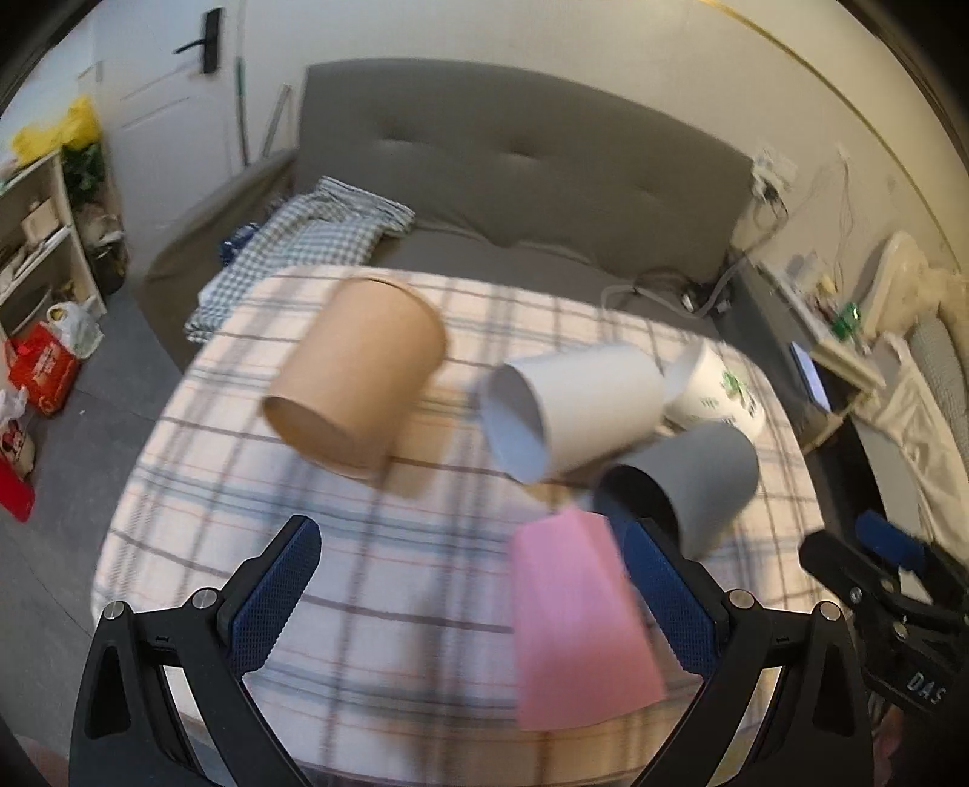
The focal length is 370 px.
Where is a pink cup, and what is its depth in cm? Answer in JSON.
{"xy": [576, 618], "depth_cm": 13.0}
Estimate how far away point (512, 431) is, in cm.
23.9
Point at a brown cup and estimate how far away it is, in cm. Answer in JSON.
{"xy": [358, 379], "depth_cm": 16.8}
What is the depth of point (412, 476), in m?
0.22
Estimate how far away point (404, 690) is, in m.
0.14
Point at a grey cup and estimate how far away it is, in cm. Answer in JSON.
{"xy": [691, 485], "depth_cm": 15.7}
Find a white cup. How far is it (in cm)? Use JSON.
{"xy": [576, 418], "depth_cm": 18.3}
